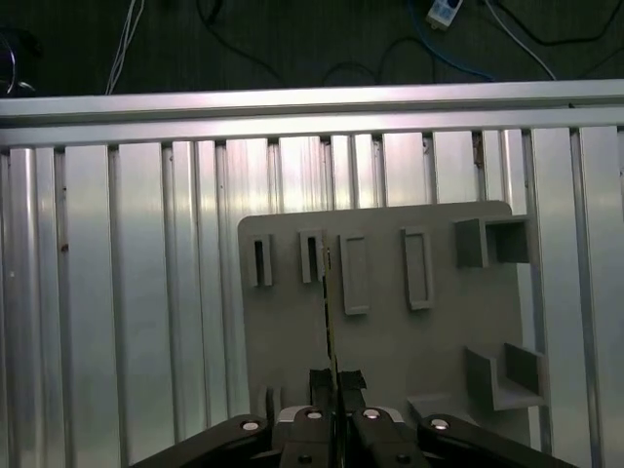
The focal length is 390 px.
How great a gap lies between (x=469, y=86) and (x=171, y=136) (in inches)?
9.20

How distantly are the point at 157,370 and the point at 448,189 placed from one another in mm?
259

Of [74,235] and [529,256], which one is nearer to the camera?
[529,256]

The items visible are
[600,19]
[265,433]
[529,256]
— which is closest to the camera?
[265,433]

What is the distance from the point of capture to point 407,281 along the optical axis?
28.0 centimetres

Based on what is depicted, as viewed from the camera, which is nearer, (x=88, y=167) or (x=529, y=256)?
(x=529, y=256)

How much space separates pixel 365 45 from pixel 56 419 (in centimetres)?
119.8

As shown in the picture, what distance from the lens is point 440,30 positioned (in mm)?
1181

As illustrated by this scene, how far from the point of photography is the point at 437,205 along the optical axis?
288mm

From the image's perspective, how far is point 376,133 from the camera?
299mm

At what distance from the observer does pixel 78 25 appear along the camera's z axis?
3.760 feet

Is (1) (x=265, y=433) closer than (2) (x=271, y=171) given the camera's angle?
Yes

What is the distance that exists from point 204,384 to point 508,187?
27.8 centimetres

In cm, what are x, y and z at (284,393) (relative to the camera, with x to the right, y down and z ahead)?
(-2.0, 11.2, 27.8)

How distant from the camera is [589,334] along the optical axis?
0.986ft

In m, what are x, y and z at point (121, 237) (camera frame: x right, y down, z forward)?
(-0.143, -0.001, 0.288)

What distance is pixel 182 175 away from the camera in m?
0.290

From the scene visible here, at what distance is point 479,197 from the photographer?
0.999ft

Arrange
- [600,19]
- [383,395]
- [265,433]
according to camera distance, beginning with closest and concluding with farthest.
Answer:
[265,433], [383,395], [600,19]

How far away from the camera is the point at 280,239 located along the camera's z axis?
0.282 m

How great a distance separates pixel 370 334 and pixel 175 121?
219 mm

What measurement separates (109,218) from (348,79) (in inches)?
40.45

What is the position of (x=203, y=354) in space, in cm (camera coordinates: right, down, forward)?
(-8.1, 8.6, 28.6)
